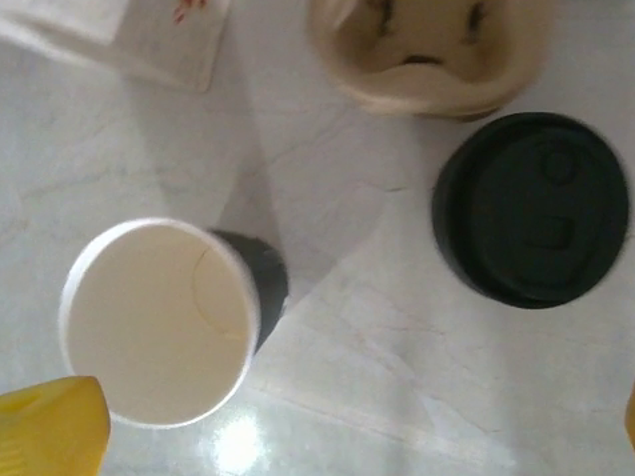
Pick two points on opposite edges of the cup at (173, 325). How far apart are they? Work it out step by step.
True span ≈ 9.1 cm
Endpoints: (60, 297), (260, 347)
Apparent span = √((260 − 60)² + (347 − 297)²) = 206 px
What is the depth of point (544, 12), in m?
0.230
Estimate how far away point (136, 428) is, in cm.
33.3
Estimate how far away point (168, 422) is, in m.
0.217
